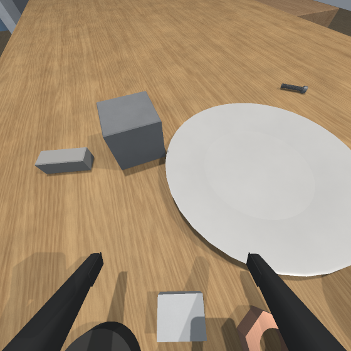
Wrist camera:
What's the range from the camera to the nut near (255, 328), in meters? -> Somewhere near 0.112 meters.
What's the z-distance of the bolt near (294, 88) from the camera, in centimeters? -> Around 29.4 centimeters.
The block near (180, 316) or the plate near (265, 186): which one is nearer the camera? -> The block is closer to the camera.
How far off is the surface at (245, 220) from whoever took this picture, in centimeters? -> That's 16.6 centimeters.
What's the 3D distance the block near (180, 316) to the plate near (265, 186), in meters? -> About 0.159 meters.
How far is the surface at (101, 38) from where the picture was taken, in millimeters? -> Looks like 465 millimeters.
